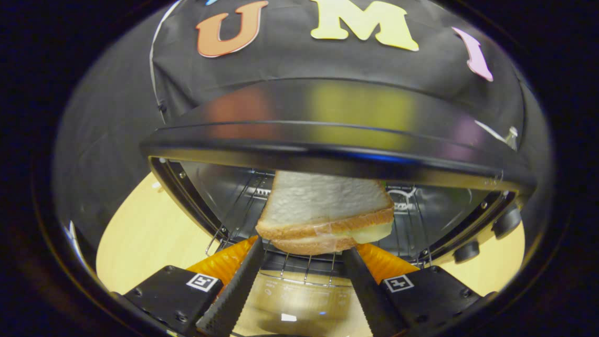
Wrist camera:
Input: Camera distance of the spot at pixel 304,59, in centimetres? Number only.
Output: 43.3
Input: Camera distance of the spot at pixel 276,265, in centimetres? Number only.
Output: 19.2
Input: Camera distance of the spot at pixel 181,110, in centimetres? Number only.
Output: 58.8
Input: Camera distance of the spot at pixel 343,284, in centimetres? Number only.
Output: 16.6
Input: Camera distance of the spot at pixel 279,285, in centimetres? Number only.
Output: 17.2
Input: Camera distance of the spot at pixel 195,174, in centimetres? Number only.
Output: 13.0
